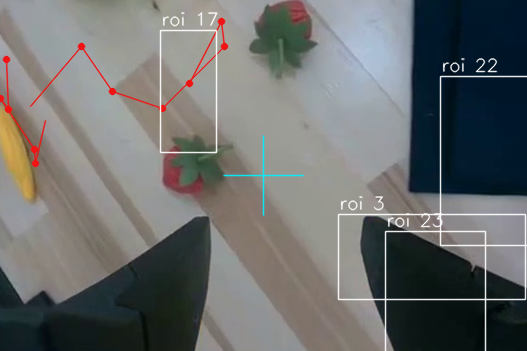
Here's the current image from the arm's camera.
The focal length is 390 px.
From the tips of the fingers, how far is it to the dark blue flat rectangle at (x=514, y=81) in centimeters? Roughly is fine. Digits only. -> 19
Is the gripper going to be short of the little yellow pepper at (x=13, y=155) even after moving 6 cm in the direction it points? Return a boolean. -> true
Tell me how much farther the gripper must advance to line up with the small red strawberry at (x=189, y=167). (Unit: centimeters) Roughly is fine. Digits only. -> 11
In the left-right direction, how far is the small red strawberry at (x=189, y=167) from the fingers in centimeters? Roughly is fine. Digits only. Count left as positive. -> 5
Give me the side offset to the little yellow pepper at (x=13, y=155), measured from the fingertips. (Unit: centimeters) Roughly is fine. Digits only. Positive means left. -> 17
